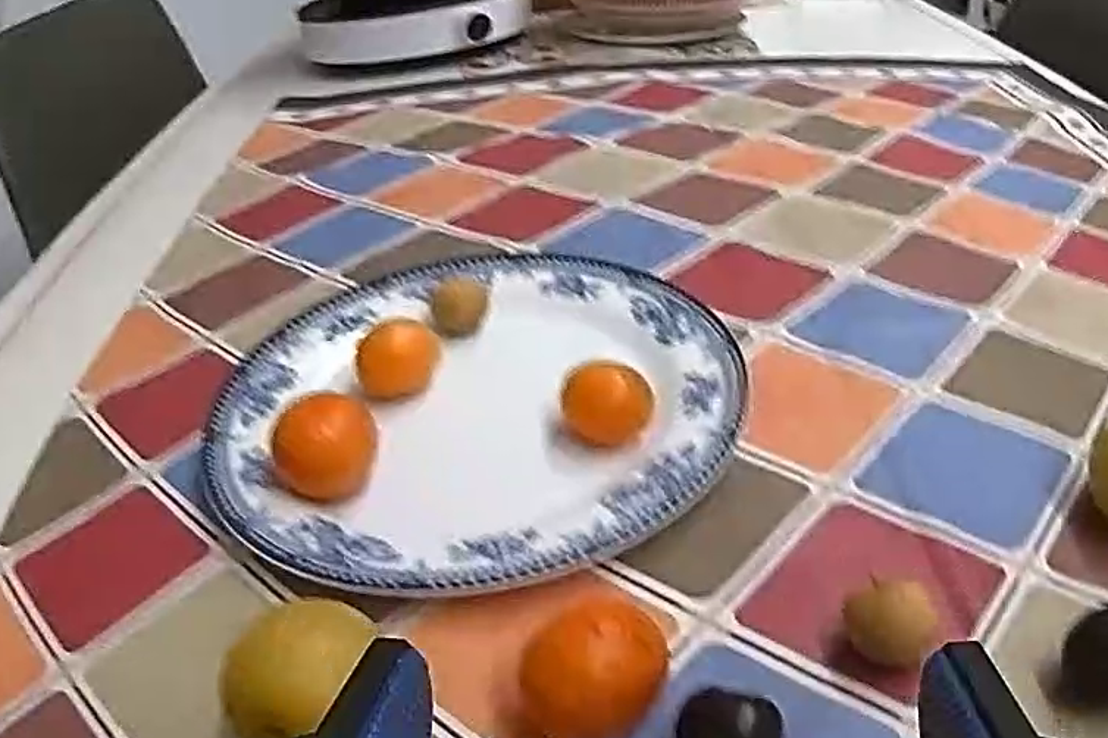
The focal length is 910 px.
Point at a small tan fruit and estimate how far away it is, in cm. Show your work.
Location: (892, 621)
Opposite edges: (841, 626), (939, 626)
Size in pixels = 939 - 841 = 98 px
Physical size ~ 2.9 cm
Distance = focal length * physical size / size in pixels = 910 * 2.9 / 98 = 26.9 cm
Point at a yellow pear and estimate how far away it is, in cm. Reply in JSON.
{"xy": [290, 665], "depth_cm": 20.4}
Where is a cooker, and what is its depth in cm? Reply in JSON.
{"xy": [415, 0], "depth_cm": 79.2}
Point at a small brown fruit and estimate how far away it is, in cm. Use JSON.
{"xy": [459, 305], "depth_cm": 39.2}
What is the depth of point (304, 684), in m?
0.20
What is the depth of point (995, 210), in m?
0.52
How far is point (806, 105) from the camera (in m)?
0.68
